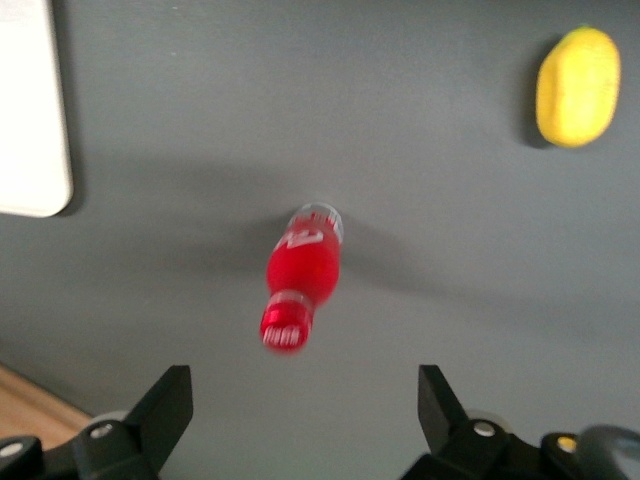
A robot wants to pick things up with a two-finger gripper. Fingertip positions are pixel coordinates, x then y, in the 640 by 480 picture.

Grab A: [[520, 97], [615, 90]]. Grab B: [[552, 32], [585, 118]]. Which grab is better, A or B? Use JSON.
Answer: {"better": "A", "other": "finger_hits_object"}

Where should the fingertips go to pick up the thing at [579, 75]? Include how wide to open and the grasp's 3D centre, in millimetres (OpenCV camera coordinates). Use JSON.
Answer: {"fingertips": [[518, 86], [619, 87]], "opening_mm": 79, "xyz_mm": [197, -123, 307]}

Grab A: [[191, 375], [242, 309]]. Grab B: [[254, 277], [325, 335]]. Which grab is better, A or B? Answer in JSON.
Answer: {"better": "B", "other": "misses"}

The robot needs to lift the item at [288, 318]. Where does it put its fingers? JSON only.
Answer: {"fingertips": [[252, 284], [335, 304]]}

